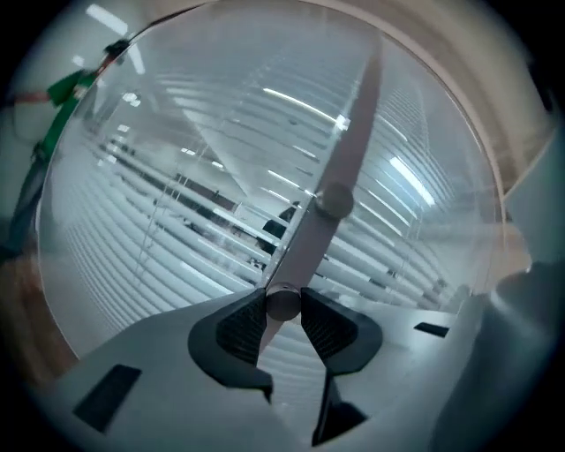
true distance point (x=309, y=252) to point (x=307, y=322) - 0.07 m.
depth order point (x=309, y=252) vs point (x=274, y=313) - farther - Point (x=309, y=252).
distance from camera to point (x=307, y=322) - 0.09 m.
